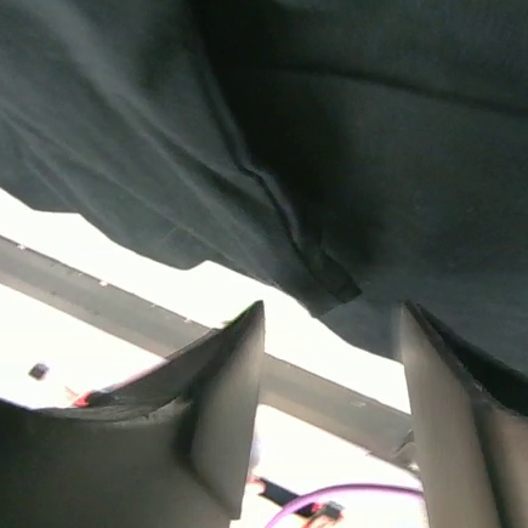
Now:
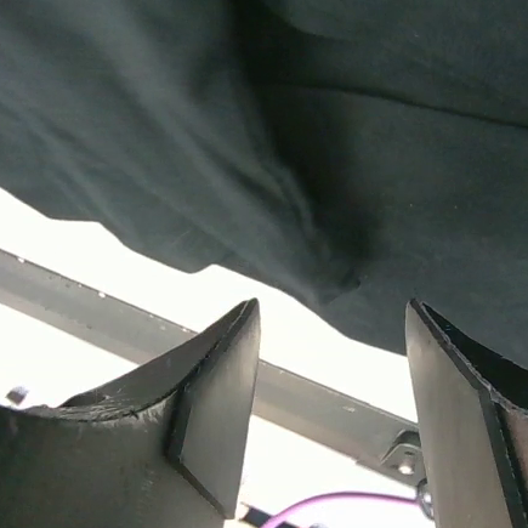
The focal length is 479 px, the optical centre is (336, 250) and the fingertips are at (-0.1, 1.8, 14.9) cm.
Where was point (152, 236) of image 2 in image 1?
[140, 231]
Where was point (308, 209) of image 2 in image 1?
[294, 216]
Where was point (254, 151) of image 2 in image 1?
[227, 150]
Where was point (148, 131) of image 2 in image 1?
[113, 125]
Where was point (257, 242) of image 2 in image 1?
[243, 248]
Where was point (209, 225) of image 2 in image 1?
[190, 227]
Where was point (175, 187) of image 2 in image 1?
[149, 186]
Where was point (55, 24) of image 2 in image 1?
out of view
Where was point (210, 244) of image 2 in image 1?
[200, 242]
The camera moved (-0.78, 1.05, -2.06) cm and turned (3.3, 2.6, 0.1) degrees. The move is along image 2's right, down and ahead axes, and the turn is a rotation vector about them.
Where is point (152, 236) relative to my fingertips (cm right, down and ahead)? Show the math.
In image 1: (140, 231)
Lens distortion: small
Without the rotation = (140, 231) rotated by (-3.3, -2.6, -0.1) degrees = (114, 259)
Disparity in x = 114 - 152 = -38 px
Pixels from centre = 114 - 336 = -222 px
Depth = (focal length · move right - pixels from centre · move ahead) / disparity = (479 · (-0.78) - (-222) · (-2.06)) / (-38) = (-373.62 - 457.32) / (-38) = -830.94 / (-38) = 21.9 cm
Right of the camera = (x - centre x) · depth / focal length = (152 - 336) · 21.9 / 479 = -8.4 cm
Down from the camera = (y - centre y) · depth / focal length = (236 - 250) · 21.9 / 479 = -0.6 cm
From the fingertips = (right, down, depth) - fingertips = (-8.4, -0.6, 21.9) - (-0.1, 1.8, 14.9) = (-8.3, -2.4, 7.0) cm
Between the fingers? no
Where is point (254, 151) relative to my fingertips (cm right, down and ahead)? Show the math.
In image 1: (227, 150)
Lens distortion: small
Without the rotation = (227, 150) rotated by (-3.3, -2.6, -0.1) degrees = (205, 178)
Disparity in x = 205 - 254 = -49 px
Pixels from centre = 205 - 336 = -131 px
Depth = (focal length · move right - pixels from centre · move ahead) / disparity = (479 · (-0.78) - (-131) · (-2.06)) / (-49) = (-373.62 - 269.86) / (-49) = -643.48 / (-49) = 13.1 cm
Right of the camera = (x - centre x) · depth / focal length = (254 - 336) · 13.1 / 479 = -2.2 cm
Down from the camera = (y - centre y) · depth / focal length = (151 - 250) · 13.1 / 479 = -2.7 cm
From the fingertips = (right, down, depth) - fingertips = (-2.2, -2.7, 13.1) - (-0.1, 1.8, 14.9) = (-2.1, -4.5, -1.8) cm
Between the fingers? no
